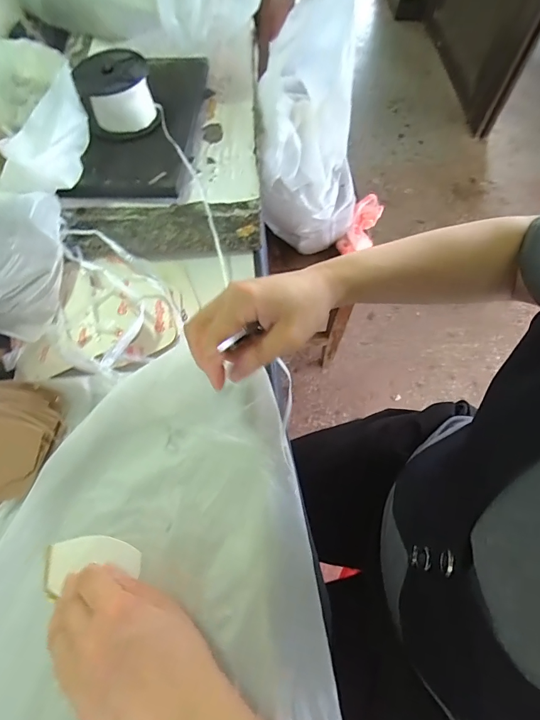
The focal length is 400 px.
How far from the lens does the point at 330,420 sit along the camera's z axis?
1.161m

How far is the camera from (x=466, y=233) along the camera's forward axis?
1.172 feet

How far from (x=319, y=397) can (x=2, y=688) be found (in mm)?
971

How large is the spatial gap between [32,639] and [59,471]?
122mm

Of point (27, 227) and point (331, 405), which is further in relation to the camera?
point (331, 405)

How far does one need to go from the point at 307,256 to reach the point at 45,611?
661mm

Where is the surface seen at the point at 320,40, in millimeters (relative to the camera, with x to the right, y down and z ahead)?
(86, -542, 683)

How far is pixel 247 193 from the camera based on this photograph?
0.502m

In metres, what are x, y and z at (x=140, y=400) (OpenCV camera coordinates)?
(-0.118, 0.037, 0.366)

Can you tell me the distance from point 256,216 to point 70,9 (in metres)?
0.508

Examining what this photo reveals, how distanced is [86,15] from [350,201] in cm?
50.9

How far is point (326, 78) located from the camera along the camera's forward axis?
759mm

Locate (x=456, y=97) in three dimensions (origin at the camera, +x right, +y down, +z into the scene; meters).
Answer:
(0.861, -1.211, 1.856)

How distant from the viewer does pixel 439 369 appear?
4.086ft

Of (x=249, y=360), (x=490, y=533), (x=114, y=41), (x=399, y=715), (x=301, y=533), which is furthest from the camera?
(x=114, y=41)

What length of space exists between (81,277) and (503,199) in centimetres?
186.2

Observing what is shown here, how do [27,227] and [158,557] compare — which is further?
[27,227]

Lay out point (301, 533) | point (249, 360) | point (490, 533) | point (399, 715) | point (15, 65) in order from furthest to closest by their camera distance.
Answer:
point (15, 65) → point (399, 715) → point (301, 533) → point (249, 360) → point (490, 533)

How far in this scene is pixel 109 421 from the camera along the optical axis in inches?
14.24

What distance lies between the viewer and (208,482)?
34.6cm

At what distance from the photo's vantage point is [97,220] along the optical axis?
0.479 m

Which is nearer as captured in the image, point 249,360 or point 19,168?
point 249,360

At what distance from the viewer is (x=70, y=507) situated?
0.340m
